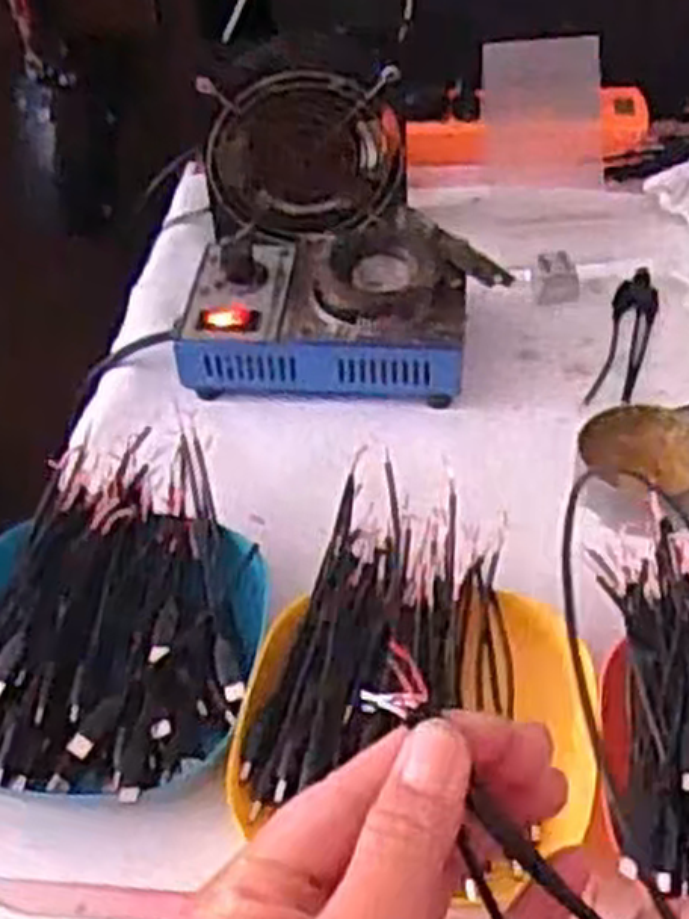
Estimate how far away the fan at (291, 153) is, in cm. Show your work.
Edge pixels: (202, 153), (403, 153)
True size ≈ 12.0 cm
Size in the image = 403 - 202 = 201 px
Focal length ≈ 1190 px
Depth = focal length · true size / size in the image = 1190 · 12.0 / 201 = 71.0 cm
